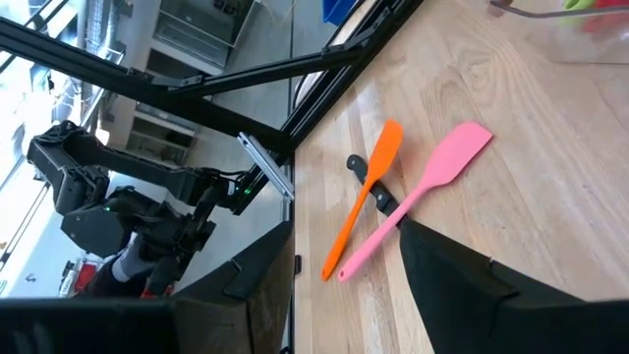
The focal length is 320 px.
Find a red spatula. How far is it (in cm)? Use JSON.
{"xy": [466, 141], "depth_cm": 27.2}
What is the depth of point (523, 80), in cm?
24.6
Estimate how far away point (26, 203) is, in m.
3.80
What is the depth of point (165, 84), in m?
0.48
